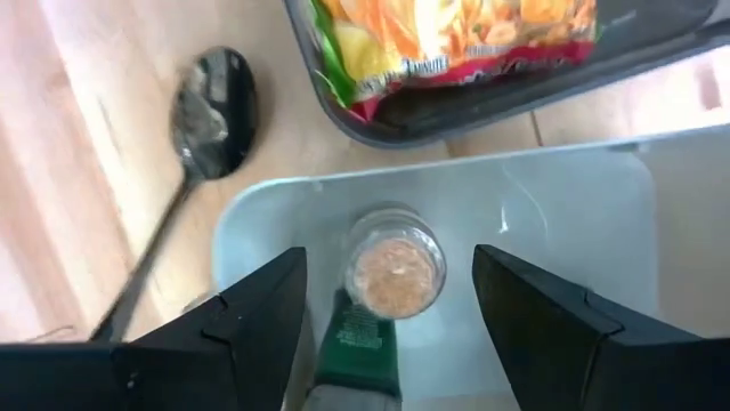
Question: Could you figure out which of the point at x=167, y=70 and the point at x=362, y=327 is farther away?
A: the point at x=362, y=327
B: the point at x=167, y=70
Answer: B

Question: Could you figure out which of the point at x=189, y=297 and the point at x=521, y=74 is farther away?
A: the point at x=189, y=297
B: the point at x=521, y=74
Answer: A

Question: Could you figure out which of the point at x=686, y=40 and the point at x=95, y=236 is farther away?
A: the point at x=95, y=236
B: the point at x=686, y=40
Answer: A

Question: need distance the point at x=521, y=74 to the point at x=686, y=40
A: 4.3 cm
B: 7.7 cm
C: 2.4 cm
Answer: B

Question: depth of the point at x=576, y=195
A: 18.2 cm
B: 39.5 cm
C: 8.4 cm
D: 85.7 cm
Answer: A

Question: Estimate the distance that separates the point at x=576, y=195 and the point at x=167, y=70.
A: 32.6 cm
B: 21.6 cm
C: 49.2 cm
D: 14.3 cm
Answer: B

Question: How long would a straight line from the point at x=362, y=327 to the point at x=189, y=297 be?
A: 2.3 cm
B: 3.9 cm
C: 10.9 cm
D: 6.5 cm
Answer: C

